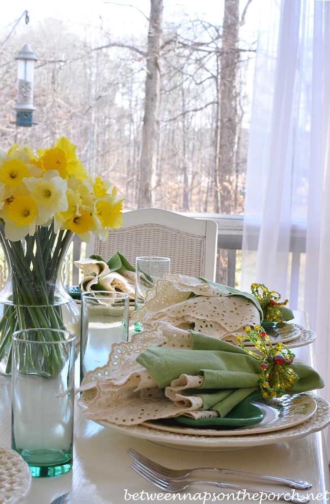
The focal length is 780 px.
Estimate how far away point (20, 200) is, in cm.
94.3
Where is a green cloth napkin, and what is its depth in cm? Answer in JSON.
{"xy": [217, 370], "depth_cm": 89.5}
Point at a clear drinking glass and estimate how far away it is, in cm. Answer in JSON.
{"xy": [43, 399], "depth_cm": 78.5}
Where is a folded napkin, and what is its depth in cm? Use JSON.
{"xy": [177, 378], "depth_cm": 87.5}
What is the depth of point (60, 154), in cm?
96.9
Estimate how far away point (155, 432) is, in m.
0.84
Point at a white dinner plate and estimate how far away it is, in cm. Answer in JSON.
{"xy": [271, 421], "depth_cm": 88.5}
